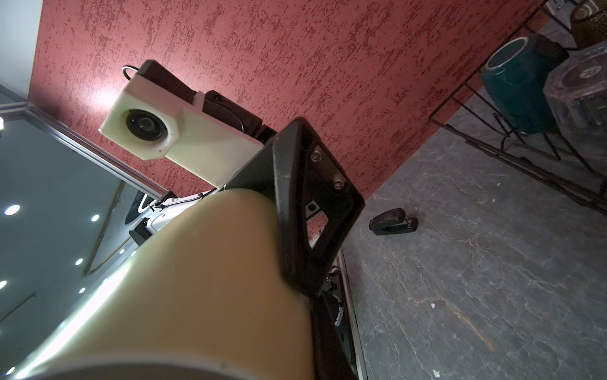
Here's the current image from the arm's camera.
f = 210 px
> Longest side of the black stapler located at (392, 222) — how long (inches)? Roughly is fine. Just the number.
4
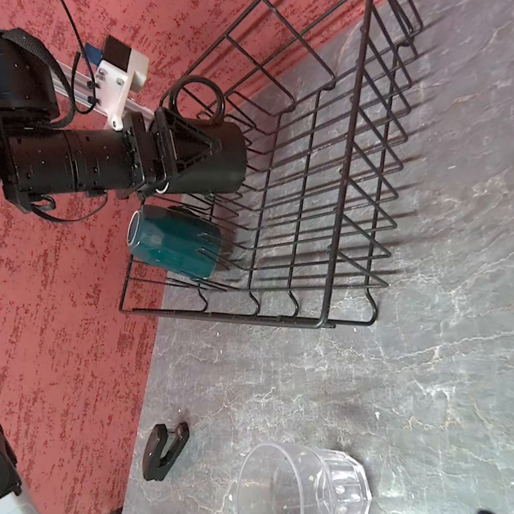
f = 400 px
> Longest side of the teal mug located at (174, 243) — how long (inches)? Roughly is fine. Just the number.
5
